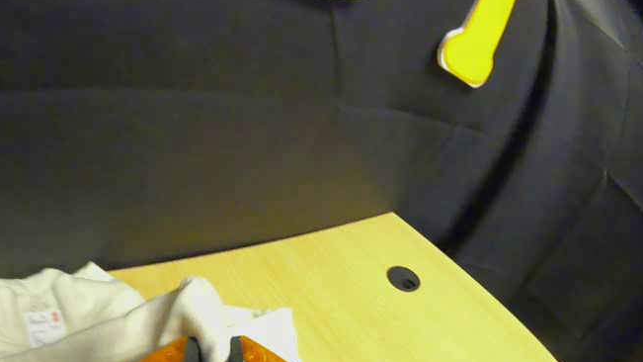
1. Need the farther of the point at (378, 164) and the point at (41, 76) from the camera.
The point at (378, 164)
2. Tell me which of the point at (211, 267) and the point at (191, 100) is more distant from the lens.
The point at (211, 267)
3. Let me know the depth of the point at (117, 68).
5.2in
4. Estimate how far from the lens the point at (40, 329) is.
6.3in
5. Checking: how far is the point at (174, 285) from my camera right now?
11.1in
